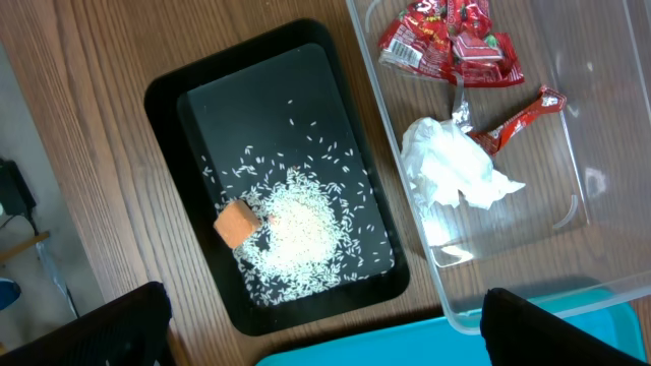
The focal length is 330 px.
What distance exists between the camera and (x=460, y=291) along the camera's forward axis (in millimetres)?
348

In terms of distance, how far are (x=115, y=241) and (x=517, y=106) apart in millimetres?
451

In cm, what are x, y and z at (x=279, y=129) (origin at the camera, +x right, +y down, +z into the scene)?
(-4.8, -5.5, 33.6)

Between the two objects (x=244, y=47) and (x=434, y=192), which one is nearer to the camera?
(x=434, y=192)

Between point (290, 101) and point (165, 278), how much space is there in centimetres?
24.5

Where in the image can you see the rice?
(295,229)

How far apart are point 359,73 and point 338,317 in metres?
0.260

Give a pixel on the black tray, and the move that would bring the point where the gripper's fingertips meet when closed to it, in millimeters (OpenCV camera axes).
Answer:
(174,92), offset (-152, -126, 235)

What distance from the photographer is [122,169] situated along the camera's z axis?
361 millimetres

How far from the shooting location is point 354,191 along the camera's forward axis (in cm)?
33.9

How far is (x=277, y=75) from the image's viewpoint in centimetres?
32.8

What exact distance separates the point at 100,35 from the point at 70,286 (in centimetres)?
134.5

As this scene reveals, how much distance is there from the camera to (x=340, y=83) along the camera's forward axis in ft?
1.061

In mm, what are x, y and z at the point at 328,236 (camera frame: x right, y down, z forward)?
(1, 55, 348)

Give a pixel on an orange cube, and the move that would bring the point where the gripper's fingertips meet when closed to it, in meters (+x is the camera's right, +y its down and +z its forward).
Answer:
(236, 221), offset (-0.090, 0.003, 0.237)

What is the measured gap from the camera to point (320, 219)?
1.135 feet

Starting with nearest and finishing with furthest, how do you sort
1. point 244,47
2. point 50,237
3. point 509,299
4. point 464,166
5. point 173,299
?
point 509,299 < point 464,166 < point 244,47 < point 173,299 < point 50,237

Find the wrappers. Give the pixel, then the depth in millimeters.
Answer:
(454, 41), 284 millimeters

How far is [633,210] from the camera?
321mm

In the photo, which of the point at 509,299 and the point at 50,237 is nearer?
the point at 509,299

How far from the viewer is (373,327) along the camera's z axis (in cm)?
36.2

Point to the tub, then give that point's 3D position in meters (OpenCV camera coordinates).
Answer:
(600, 234), at (0.273, 0.050, 0.326)
